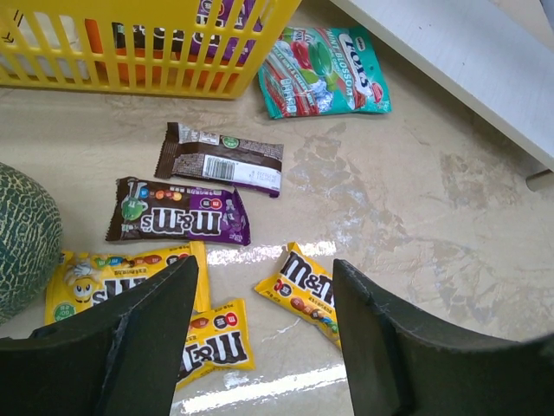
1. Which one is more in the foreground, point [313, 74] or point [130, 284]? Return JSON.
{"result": "point [130, 284]"}
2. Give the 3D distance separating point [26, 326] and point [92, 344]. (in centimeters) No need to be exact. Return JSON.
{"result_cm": 27}
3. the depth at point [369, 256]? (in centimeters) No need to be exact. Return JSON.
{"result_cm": 38}
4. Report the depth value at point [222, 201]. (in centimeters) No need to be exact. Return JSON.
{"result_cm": 33}
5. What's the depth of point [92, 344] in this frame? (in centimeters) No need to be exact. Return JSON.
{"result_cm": 6}
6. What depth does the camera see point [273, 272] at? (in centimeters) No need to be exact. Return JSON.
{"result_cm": 34}
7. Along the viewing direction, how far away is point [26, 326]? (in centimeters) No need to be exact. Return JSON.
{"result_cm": 26}
